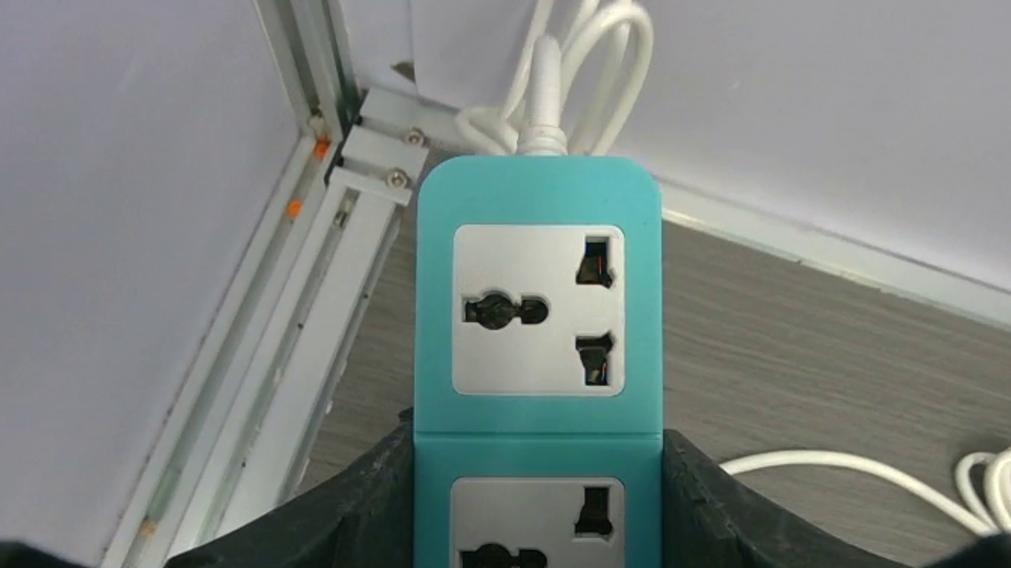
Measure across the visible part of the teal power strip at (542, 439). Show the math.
Actual size ~ 4.8 cm
Edge pixels: (414, 439), (661, 440)
Size in pixels = sqrt((661 - 414)**2 + (440 - 439)**2) = 247 px
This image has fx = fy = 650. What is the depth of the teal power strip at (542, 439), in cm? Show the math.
Depth = focal length * actual size / size in pixels = 650 * 4.8 / 247 = 12.6 cm
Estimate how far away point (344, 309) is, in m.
0.344
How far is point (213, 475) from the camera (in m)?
0.325
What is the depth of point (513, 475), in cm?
12.7
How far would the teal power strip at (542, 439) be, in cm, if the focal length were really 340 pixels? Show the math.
Depth = focal length * actual size / size in pixels = 340 * 4.8 / 247 = 6.6 cm
